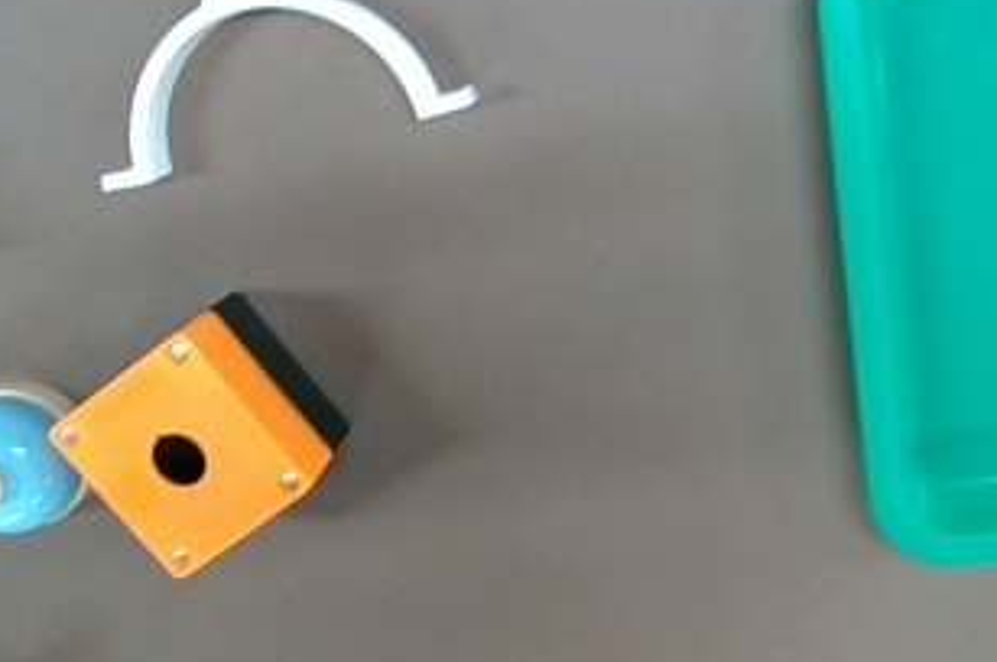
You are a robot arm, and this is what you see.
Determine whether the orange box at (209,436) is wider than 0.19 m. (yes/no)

No.

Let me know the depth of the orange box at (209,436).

Approx. 47.5 cm.

